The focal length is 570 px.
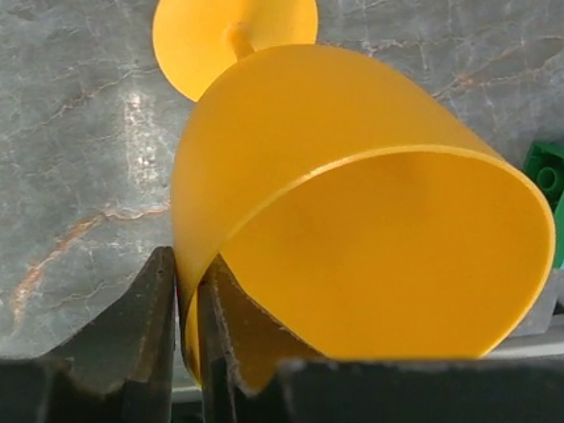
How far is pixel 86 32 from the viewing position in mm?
240

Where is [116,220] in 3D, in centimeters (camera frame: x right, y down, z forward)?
(-8.5, 0.5, 28.4)

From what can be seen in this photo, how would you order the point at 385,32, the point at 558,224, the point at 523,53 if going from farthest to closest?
the point at 558,224, the point at 523,53, the point at 385,32

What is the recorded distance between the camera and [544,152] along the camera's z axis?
0.340 m

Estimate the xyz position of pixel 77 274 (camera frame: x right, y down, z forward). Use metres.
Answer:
(-0.109, 0.034, 0.290)

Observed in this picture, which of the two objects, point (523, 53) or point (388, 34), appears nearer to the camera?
point (388, 34)

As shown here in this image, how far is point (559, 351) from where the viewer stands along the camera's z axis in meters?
0.433

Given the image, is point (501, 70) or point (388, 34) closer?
point (388, 34)

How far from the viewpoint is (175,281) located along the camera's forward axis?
0.127m

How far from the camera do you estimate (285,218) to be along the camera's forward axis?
18.8cm

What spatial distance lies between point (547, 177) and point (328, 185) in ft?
0.662

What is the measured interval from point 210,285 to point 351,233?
7.9 cm

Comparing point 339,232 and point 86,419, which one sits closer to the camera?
point 86,419

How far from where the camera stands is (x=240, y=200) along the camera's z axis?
0.379 feet

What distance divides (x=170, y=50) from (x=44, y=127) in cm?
6.9

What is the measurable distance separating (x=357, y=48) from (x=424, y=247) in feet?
0.486

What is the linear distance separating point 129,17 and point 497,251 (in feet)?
0.588

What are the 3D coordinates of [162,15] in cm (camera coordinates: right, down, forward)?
(-5.3, -8.7, 24.5)

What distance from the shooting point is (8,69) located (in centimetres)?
23.5

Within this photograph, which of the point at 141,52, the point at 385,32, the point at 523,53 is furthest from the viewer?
the point at 523,53

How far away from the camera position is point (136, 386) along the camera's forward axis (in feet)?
0.227

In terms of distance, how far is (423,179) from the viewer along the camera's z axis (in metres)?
0.171
